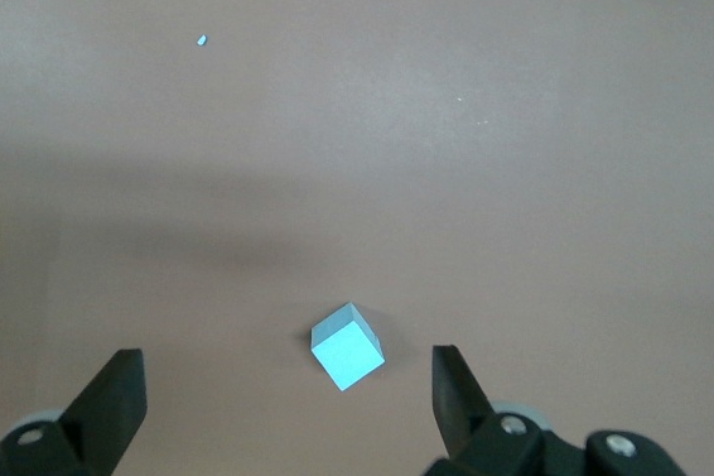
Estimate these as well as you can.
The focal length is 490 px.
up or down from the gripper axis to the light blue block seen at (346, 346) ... down
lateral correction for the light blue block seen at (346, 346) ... 4.0 centimeters right
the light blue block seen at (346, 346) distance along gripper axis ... 34.6 centimeters
